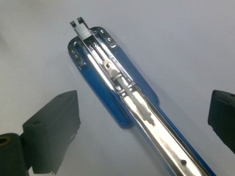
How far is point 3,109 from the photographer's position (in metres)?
0.200

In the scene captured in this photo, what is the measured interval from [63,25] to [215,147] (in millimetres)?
250

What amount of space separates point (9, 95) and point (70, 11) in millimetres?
152

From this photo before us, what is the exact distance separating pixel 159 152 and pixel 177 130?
0.021m

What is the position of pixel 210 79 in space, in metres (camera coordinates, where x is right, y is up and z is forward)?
(0.101, 0.009, 0.165)

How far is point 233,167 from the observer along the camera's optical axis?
0.421ft

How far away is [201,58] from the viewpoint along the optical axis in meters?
0.178

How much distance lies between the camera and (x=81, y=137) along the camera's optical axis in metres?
0.166

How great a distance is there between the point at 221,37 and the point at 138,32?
4.05 inches

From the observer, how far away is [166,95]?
167 mm

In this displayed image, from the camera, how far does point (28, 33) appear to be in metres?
0.253

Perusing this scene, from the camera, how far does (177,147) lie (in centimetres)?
11.3

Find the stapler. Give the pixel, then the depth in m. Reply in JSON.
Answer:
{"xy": [135, 95], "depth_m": 0.139}

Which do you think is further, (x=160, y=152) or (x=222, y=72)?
(x=222, y=72)

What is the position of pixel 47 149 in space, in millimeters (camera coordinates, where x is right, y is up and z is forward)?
(-28, -24, 65)

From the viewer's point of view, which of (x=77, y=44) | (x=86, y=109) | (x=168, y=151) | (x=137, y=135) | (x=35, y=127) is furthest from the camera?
(x=77, y=44)

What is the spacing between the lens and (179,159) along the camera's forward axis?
109mm

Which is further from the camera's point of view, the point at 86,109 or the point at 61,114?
the point at 86,109
